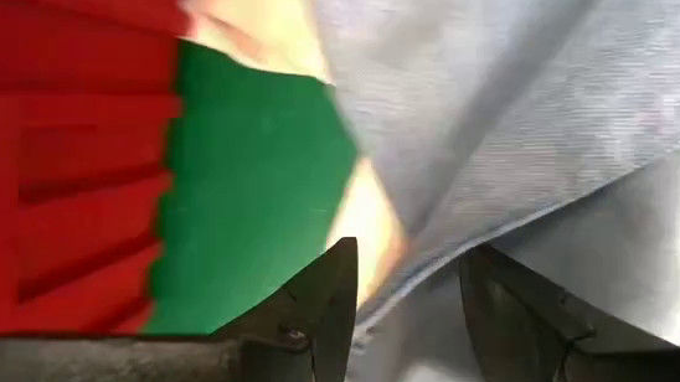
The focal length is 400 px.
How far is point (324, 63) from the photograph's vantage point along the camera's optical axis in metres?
0.143

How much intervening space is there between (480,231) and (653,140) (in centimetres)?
4.9

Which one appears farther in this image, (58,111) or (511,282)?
(58,111)

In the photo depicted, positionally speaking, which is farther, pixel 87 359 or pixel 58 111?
pixel 58 111

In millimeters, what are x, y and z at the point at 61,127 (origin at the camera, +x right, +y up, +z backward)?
(-80, 19, -119)

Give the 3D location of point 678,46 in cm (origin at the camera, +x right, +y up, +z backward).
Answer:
(8.4, 3.6, -9.5)

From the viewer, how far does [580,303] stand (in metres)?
0.066

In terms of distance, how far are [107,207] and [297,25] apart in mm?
94

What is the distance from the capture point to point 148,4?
13.5cm

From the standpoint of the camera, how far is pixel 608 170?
0.330ft

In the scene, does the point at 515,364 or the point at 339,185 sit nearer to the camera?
the point at 515,364

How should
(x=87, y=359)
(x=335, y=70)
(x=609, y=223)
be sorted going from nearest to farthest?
(x=87, y=359), (x=609, y=223), (x=335, y=70)

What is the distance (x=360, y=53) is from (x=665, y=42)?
3.35 inches

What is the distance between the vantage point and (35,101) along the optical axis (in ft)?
0.358

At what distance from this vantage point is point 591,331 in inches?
2.23

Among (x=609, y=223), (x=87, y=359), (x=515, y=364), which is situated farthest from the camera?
(x=609, y=223)

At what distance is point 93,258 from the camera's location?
14.6cm

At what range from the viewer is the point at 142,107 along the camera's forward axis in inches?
5.77

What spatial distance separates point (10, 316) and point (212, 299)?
0.079 m

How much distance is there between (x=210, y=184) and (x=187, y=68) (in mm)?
48

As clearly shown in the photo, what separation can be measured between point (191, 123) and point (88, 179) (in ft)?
0.163

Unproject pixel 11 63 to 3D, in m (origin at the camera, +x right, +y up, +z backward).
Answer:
(-0.081, 0.031, -0.102)

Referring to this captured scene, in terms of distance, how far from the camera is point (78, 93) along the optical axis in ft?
0.400
